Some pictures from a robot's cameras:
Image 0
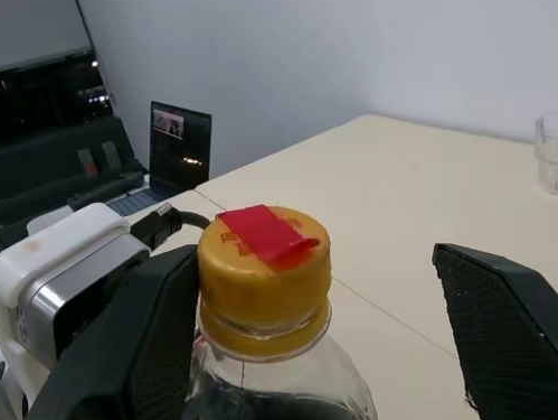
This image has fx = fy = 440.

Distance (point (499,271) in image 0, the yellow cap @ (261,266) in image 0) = 43 mm.
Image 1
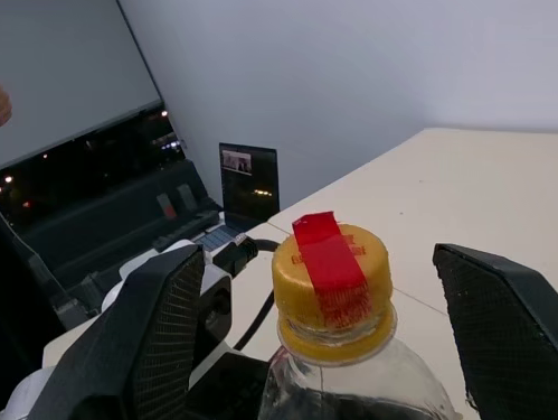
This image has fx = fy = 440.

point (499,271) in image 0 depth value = 77 mm.
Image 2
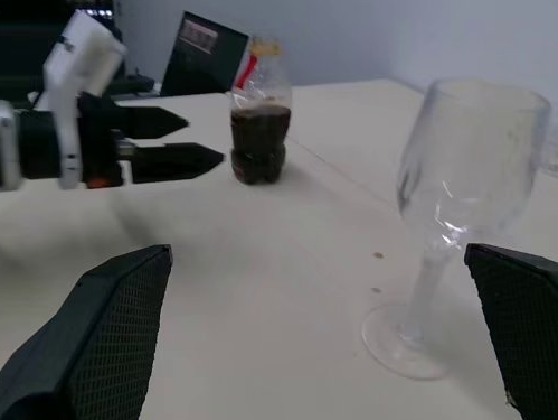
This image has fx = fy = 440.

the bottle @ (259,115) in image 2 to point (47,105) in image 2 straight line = 205 mm.
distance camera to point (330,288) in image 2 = 353 mm.
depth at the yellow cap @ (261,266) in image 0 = 84 mm.
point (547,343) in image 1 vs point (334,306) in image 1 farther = Point (334,306) in image 1.
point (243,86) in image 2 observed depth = 443 mm.
